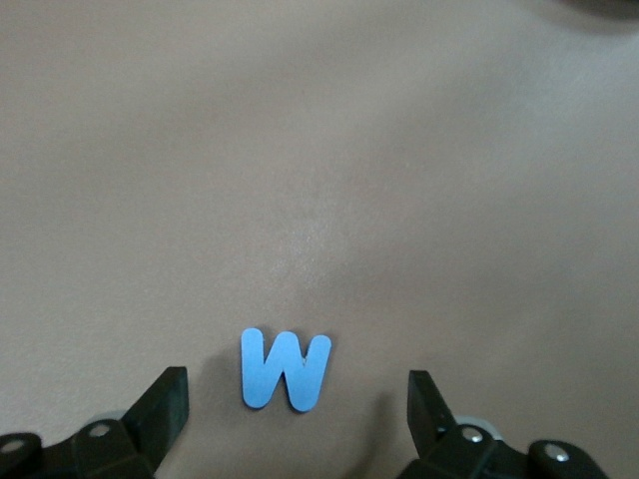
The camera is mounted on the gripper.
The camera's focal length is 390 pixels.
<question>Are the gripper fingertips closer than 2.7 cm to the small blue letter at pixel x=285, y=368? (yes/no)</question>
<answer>Yes.</answer>
